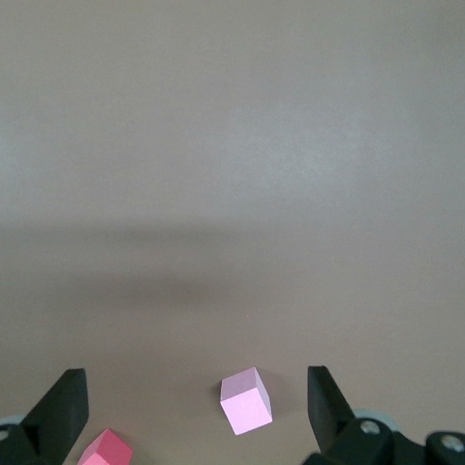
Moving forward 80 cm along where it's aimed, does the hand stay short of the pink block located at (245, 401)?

No

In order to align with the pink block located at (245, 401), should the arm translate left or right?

Right

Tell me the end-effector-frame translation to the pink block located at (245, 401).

Right: 4.7 cm, down: 22.9 cm, forward: 35.9 cm

